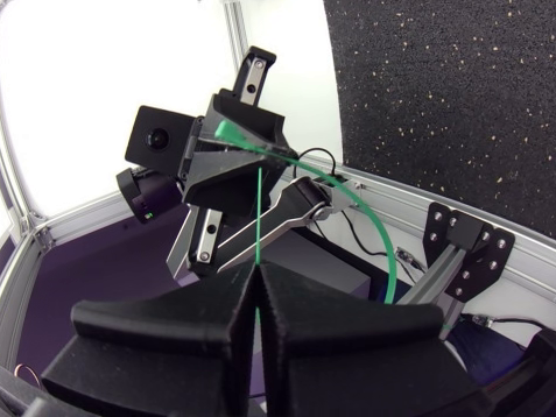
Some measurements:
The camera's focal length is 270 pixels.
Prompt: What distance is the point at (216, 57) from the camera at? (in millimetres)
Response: It's about 684 mm away.

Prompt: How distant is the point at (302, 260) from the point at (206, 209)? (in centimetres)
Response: Around 149.3 cm.

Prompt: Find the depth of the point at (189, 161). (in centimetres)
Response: It's 17.4 cm away.

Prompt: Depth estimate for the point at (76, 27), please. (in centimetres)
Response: 41.8 cm or so.

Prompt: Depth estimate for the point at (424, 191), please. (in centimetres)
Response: Somewhere near 40.2 cm.

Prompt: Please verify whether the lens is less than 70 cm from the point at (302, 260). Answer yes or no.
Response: no

